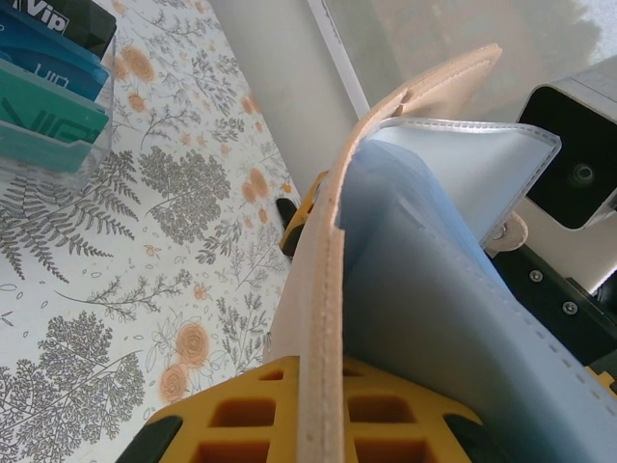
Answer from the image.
Input: Need to know the nearer one: point (131, 303) or point (227, 17).
Output: Point (131, 303).
Input: Tell me the distance between the camera and point (172, 220).
Output: 37.8 centimeters.
Input: How far away from the viewer does point (150, 140) sit?
Output: 39.0 centimeters.
Input: I want to know how far point (346, 217) is from the camera.
Output: 8.3 centimeters.
Input: Estimate the camera's range to point (394, 219).
Output: 7.6 centimeters.
Input: Based on this photo, what's the distance between point (150, 140) and point (413, 181)?
Output: 36.6 centimeters.
